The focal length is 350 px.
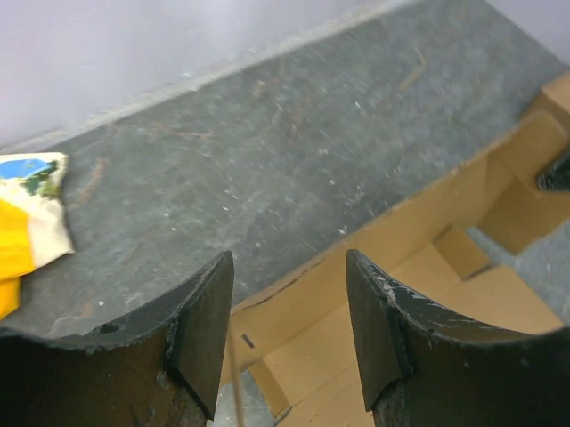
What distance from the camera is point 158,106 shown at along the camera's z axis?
547mm

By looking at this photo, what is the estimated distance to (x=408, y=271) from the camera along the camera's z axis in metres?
0.43

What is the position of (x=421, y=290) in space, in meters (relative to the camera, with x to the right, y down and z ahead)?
(0.160, 0.095, 0.423)

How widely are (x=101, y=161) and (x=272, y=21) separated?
34.4 cm

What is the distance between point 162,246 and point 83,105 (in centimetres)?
24.9

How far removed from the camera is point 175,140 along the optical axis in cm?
51.9

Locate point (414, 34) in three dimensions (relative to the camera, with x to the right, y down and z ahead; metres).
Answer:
(0.225, -0.325, 0.625)

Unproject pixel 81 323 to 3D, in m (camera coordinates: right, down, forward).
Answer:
(-0.247, 0.131, 0.407)

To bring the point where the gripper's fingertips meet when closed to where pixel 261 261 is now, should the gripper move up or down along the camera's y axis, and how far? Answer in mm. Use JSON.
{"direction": "down", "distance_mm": 43}

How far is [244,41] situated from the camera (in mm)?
556

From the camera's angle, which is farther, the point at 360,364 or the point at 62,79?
the point at 62,79

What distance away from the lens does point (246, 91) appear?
56.2 cm

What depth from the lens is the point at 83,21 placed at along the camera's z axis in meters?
0.42

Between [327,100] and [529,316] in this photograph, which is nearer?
[529,316]

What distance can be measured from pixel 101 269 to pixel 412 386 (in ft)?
1.49

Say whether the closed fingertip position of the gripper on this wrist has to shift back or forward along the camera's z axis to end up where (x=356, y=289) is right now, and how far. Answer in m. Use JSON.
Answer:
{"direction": "back", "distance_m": 0.029}

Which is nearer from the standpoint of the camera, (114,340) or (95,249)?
(114,340)

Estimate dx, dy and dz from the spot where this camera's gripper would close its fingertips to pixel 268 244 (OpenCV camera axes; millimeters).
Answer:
(-26, 21, 301)

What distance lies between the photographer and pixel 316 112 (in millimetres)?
544

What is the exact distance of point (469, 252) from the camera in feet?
1.36

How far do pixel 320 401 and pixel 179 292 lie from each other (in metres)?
0.33

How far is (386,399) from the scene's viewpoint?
86 millimetres

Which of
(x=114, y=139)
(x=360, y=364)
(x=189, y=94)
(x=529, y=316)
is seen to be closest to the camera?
(x=360, y=364)

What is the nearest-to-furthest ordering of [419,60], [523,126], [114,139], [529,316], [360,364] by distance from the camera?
[360,364]
[523,126]
[529,316]
[114,139]
[419,60]

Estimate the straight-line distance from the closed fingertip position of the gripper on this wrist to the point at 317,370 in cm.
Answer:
28.5

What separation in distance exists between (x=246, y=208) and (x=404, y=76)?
0.35 meters

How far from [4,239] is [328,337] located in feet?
1.26
